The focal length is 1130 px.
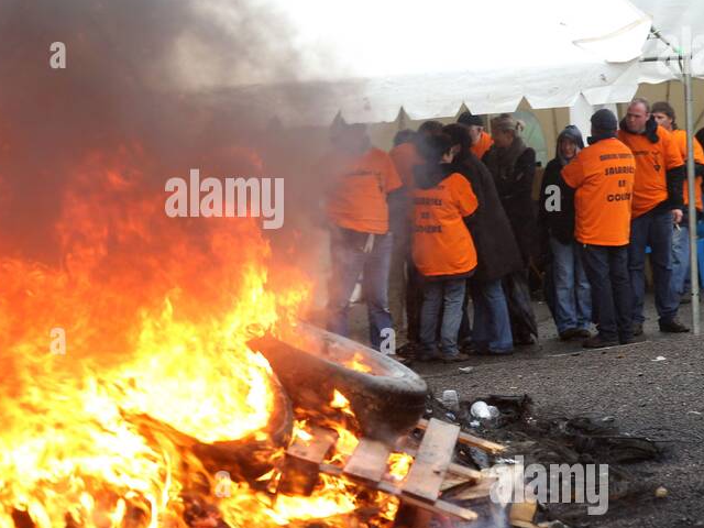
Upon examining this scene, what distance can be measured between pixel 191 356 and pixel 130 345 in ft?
1.22

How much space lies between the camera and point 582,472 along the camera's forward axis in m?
6.82

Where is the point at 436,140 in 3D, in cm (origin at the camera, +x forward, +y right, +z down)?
(1066, 77, -115)

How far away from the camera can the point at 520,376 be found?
32.3ft

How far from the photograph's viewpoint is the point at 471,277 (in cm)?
1117

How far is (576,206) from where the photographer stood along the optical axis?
36.7 feet

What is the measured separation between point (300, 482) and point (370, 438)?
0.76 meters

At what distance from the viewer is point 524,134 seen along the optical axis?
14080 mm

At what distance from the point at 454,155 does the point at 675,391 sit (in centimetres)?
313

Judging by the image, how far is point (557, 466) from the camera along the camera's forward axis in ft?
22.5

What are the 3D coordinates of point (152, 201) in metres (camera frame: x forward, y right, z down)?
(6.28, -1.12, -0.35)

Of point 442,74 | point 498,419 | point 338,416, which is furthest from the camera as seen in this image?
point 442,74

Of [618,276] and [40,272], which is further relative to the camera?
[618,276]

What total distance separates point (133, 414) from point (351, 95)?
15.4 ft

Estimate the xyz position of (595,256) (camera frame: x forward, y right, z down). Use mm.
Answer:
(11120, 2304, -71)

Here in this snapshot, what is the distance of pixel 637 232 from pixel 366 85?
3314 mm

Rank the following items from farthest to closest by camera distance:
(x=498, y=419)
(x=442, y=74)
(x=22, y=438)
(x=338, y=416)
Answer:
(x=442, y=74) > (x=498, y=419) > (x=338, y=416) > (x=22, y=438)

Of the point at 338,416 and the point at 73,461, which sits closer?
the point at 73,461

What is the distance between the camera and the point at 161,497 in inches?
215

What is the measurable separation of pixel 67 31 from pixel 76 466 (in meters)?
2.52

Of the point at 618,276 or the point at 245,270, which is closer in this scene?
the point at 245,270

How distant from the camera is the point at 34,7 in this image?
623 cm

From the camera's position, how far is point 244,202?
6.96 m
